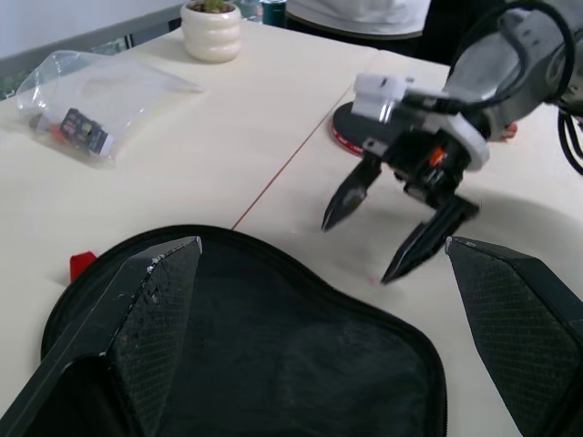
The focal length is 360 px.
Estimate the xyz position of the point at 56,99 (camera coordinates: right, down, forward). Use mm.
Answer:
(-268, -141, 409)

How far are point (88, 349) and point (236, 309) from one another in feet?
0.70

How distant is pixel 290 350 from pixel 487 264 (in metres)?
0.19

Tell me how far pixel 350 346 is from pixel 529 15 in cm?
26.4

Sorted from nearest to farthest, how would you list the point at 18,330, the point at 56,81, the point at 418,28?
the point at 18,330
the point at 56,81
the point at 418,28

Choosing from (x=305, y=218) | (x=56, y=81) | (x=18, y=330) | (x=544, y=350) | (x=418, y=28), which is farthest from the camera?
(x=418, y=28)

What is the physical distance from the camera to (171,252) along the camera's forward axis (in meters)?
0.08

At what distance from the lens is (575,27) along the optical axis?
237 millimetres

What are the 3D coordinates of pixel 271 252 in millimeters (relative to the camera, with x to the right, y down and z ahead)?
(-14, 26, 300)

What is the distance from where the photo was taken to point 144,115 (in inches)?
17.90

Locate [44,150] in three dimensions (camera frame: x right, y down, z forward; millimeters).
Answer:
(-271, -79, 394)

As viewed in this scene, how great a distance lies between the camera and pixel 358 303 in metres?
0.27

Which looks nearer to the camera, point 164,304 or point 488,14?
point 164,304

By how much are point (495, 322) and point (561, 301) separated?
0.02m

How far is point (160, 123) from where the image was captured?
45.2 centimetres

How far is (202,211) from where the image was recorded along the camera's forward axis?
341 millimetres

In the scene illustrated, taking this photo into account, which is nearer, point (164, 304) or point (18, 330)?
point (164, 304)

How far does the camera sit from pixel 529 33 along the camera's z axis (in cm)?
24.2

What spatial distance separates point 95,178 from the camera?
0.37 m

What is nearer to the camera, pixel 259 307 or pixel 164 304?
pixel 164 304

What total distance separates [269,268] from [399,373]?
12.3 cm

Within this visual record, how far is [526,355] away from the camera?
6.8cm

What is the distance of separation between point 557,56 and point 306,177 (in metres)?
0.23
